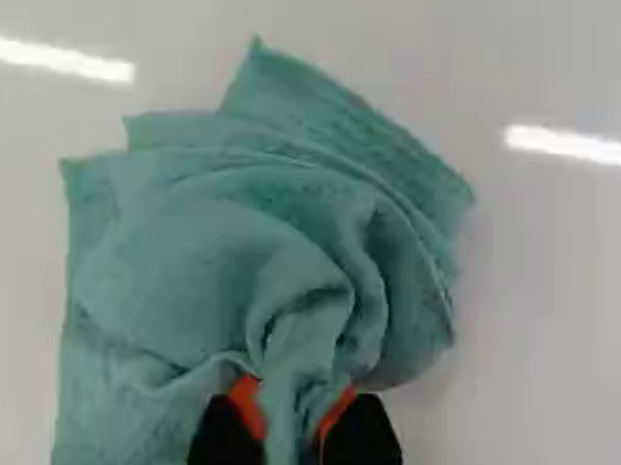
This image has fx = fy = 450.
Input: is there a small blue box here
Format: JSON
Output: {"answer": false}
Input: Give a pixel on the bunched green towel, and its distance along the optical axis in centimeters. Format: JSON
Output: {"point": [235, 270], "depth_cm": 14.5}
